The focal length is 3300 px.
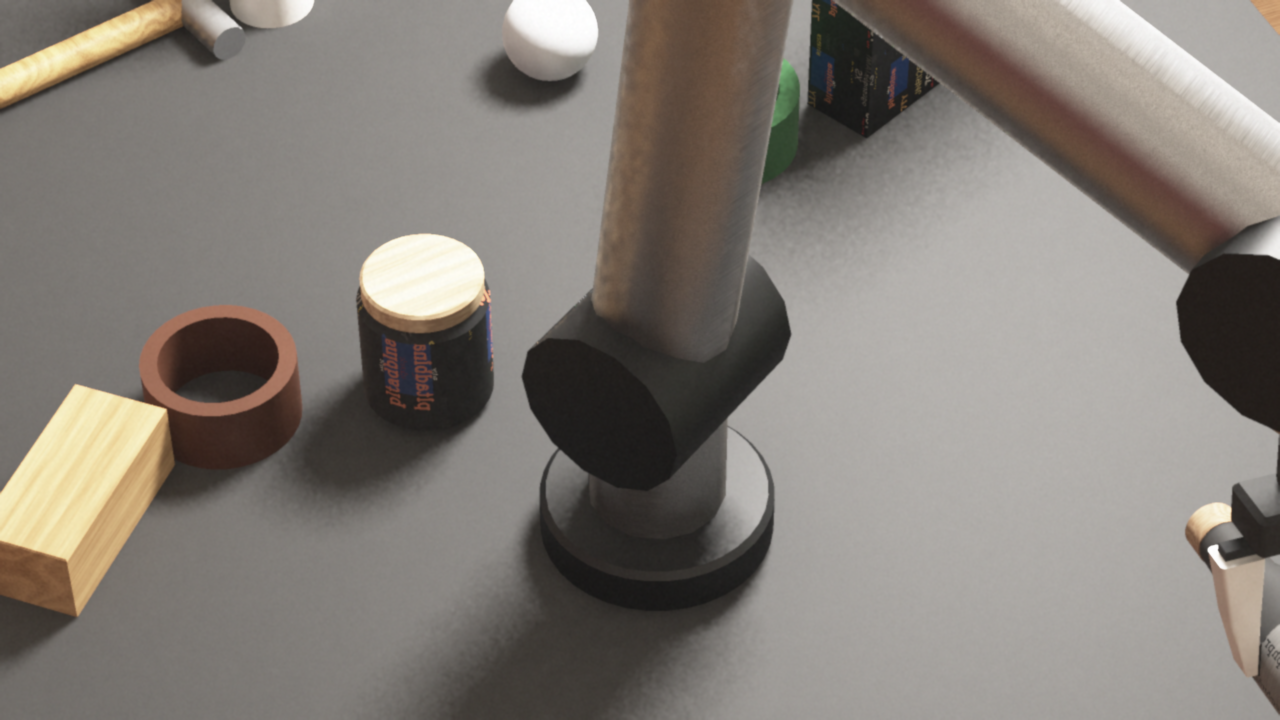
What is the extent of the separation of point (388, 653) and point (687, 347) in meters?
0.271

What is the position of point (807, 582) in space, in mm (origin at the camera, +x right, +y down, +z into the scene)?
(101, 134, 1990)

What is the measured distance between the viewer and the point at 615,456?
1898 mm

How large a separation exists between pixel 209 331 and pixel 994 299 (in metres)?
0.511

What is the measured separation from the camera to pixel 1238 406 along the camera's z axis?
1602 mm

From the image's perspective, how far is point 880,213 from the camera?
87.50 inches

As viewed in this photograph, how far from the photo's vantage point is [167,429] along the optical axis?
203.3cm

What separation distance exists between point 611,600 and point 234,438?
0.262 m

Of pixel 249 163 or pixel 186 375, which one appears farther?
pixel 249 163

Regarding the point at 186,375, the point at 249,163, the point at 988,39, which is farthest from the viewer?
the point at 249,163

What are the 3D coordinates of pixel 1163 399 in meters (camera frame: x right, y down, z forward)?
(0.333, 0.025, 2.098)

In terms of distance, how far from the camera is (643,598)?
1962mm

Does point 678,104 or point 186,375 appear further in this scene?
point 186,375

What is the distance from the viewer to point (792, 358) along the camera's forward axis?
6.972 ft

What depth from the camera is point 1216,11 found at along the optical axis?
2.374 m

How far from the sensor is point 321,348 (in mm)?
2132

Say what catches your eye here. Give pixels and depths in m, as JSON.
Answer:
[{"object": "ball", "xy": [549, 37], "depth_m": 2.273}]

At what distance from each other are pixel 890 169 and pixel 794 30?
0.529ft
